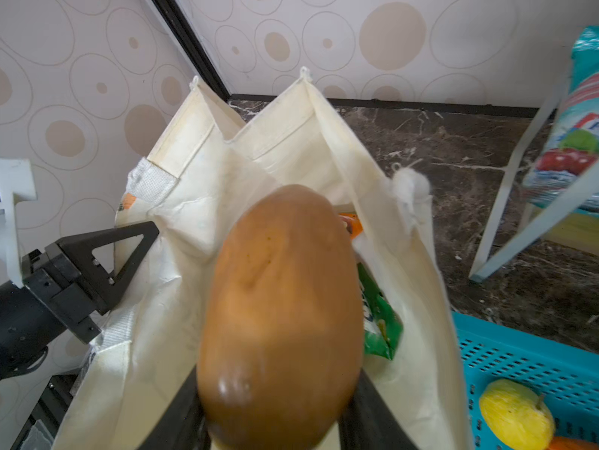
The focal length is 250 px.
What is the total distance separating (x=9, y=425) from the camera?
42.9 centimetres

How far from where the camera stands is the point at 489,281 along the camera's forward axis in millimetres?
355

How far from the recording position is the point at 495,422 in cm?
27.3

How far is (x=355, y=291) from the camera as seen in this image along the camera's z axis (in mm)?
82

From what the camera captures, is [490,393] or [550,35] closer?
[490,393]

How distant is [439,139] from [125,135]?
23.96 inches

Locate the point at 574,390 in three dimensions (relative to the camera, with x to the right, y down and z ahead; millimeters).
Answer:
(251, 143, 256)

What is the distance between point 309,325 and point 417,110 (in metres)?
0.517

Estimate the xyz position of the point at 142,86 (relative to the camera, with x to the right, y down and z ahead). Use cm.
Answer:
(-33.9, -27.8, 50.7)

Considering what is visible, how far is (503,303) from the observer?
342 mm

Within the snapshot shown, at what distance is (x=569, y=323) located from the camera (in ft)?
1.049

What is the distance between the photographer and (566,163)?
20.3 cm

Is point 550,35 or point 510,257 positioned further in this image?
point 550,35

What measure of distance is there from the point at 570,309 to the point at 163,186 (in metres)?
0.475

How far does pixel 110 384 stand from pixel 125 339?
30 millimetres

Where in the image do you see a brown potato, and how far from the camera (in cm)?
(283,311), 6.7 cm

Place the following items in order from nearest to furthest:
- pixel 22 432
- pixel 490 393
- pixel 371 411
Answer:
pixel 371 411
pixel 490 393
pixel 22 432

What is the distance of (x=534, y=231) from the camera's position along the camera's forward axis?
0.704ft
